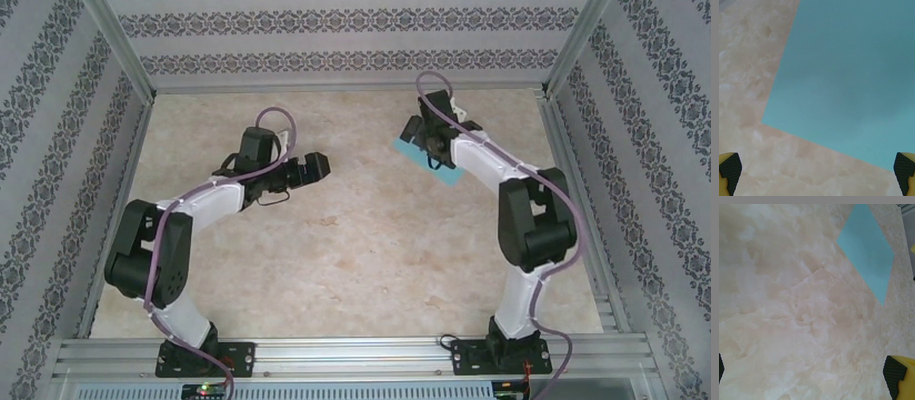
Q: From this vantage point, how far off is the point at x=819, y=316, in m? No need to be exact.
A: 0.25
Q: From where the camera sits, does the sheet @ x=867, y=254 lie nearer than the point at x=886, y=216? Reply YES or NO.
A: YES
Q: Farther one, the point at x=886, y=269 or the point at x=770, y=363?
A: point at x=886, y=269
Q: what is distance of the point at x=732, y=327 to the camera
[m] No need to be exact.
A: 0.16
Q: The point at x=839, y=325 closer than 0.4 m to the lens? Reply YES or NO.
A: YES
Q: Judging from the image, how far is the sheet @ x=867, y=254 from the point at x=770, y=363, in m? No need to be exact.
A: 0.32
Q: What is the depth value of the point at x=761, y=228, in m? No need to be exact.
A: 0.20
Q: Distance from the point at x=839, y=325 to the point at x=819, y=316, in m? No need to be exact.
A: 0.05
